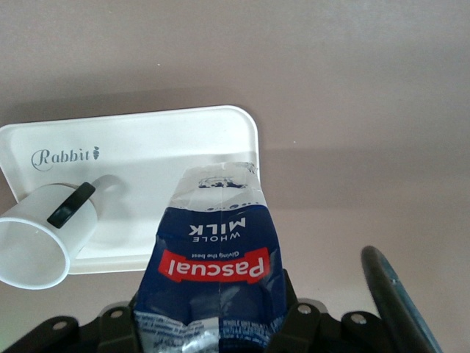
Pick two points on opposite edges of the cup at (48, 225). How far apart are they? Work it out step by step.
Physical size ≈ 11.9 cm
Edges: (48, 184), (48, 287)
Apparent size = 287 - 184 = 103 px
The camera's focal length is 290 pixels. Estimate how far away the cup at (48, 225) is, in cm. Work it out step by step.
Depth = focal length · physical size / apparent size = 290 · 11.9 / 103 = 33.5 cm
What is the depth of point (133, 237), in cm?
39.1
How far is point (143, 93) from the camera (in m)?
0.31
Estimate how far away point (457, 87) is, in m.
0.32
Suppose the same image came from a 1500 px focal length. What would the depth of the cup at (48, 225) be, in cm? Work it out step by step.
Depth = focal length · physical size / apparent size = 1500 · 11.9 / 103 = 173.3 cm
